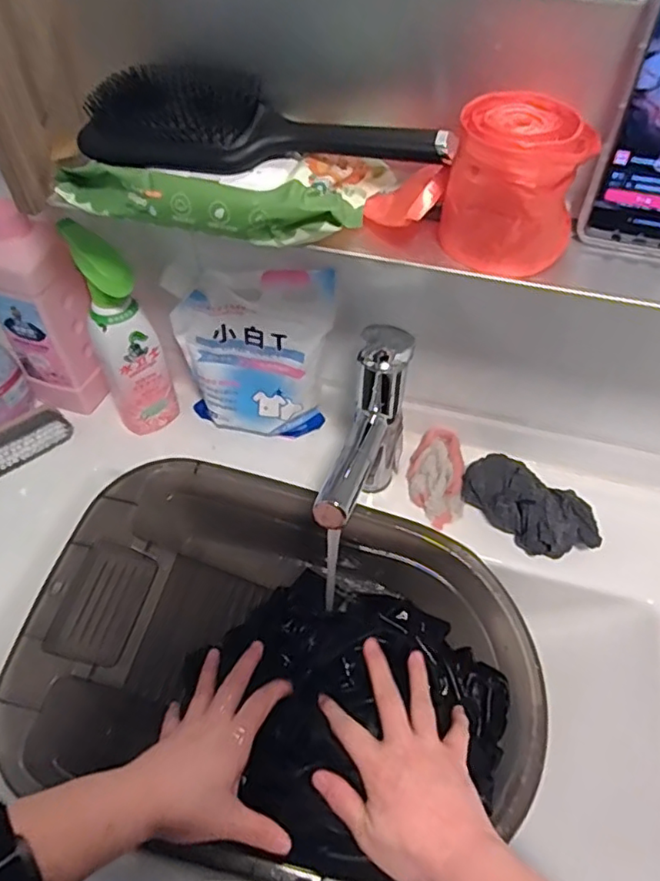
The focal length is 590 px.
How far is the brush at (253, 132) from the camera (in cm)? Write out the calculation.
Opposite edges: (85, 109), (455, 142)
Actual size across the view ≈ 25.0 cm
Size in pixels = √((455 − 85)² + (142 − 109)²) = 371 px
Distance = focal length × actual size ÷ size in pixels = 590 × 25.0 ÷ 371 = 39.8 cm
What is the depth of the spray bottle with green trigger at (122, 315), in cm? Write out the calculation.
Opposite edges: (70, 219), (149, 433)
Actual size across the view ≈ 24.1 cm
Size in pixels = √((149 − 70)² + (433 − 219)²) = 228 px
Distance = focal length × actual size ÷ size in pixels = 590 × 24.1 ÷ 228 = 62.4 cm
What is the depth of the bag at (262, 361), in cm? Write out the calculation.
Opposite edges: (255, 271), (255, 434)
Actual size across the view ≈ 16.9 cm
Size in pixels = 434 − 271 = 163 px
Distance = focal length × actual size ÷ size in pixels = 590 × 16.9 ÷ 163 = 61.2 cm
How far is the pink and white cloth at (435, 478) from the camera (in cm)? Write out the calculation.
Opposite edges: (440, 427), (434, 528)
Actual size across the view ≈ 10.9 cm
Size in pixels = √((440 − 434)² + (528 − 427)²) = 101 px
Distance = focal length × actual size ÷ size in pixels = 590 × 10.9 ÷ 101 = 63.7 cm
